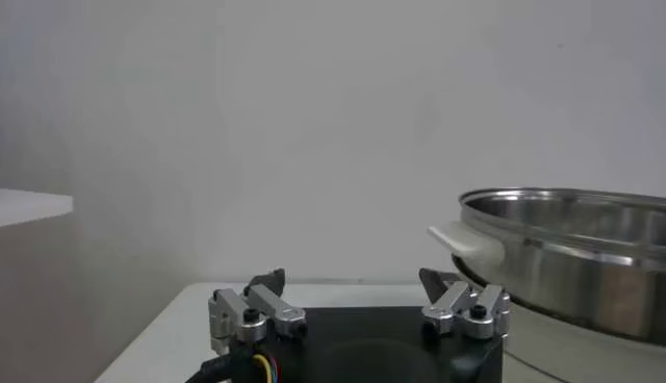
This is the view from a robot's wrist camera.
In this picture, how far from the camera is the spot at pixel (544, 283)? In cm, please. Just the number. 27.8
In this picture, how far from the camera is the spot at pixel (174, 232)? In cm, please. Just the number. 68.2
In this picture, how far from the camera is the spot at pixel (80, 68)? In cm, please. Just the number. 62.4
